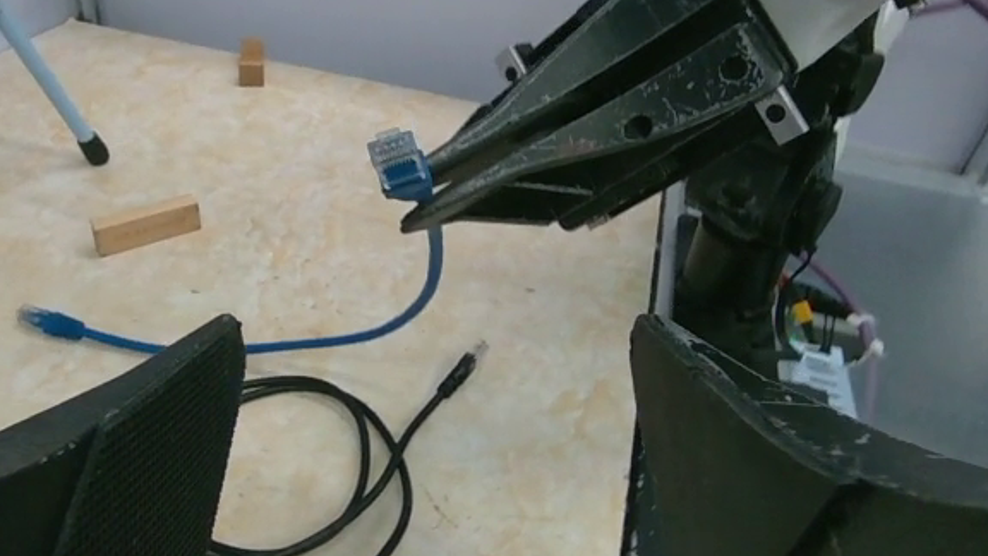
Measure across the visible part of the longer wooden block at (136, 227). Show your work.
True span ≈ 7.3 cm
Opposite edges: (95, 239), (197, 211)
Span in the image = √((197 − 95)² + (239 − 211)²) = 106 px
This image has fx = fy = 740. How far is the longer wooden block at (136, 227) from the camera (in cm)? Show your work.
Distance from the camera = focal length × true span / span in the image = 740 × 7.3 / 106 = 51.0 cm
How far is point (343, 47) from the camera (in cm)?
86.3
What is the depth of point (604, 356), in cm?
49.3
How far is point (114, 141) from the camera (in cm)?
66.2
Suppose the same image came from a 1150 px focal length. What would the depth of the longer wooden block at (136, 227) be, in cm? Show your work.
Distance from the camera = focal length × true span / span in the image = 1150 × 7.3 / 106 = 79.2 cm
